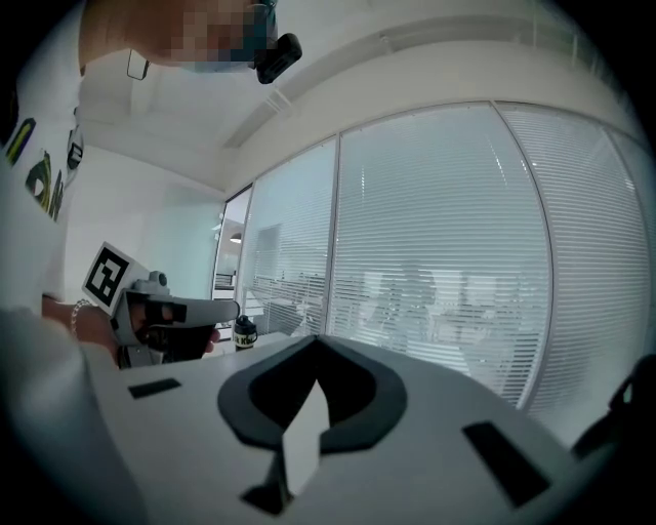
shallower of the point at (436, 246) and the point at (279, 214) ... the point at (436, 246)
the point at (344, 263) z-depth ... 85.7 cm
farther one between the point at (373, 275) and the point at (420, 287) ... the point at (373, 275)
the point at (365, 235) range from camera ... 81.4 cm
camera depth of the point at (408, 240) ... 68.5 cm
